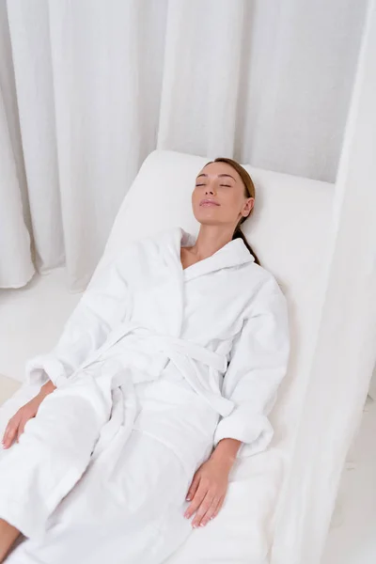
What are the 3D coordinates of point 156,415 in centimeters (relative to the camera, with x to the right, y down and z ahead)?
(-6, 27, 114)

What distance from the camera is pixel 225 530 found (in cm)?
105

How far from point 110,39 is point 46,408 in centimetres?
118

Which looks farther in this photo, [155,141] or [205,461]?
[155,141]

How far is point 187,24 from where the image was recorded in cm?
159

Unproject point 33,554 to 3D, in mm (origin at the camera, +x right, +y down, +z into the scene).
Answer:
(-254, 447, 912)

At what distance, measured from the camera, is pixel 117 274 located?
1419 mm

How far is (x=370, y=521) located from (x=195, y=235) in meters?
0.86

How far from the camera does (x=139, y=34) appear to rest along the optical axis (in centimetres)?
172

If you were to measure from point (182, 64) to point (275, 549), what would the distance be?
1316mm

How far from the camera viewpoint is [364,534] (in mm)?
1338

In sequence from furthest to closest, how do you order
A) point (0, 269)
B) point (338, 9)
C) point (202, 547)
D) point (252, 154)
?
1. point (0, 269)
2. point (252, 154)
3. point (338, 9)
4. point (202, 547)

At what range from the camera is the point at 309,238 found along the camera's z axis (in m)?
1.42

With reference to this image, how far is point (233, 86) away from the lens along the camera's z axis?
5.26 ft

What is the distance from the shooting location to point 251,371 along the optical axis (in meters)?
1.25

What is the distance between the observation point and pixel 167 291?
1324mm

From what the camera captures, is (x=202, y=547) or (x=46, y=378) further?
(x=46, y=378)

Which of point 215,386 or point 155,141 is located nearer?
point 215,386

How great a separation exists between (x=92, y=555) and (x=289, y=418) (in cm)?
54

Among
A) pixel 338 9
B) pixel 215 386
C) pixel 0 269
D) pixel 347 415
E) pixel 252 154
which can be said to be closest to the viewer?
pixel 347 415

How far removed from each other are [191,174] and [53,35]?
25.6 inches

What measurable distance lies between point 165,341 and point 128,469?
0.31 meters

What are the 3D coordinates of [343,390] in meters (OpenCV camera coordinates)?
(0.23, 0.16, 0.80)
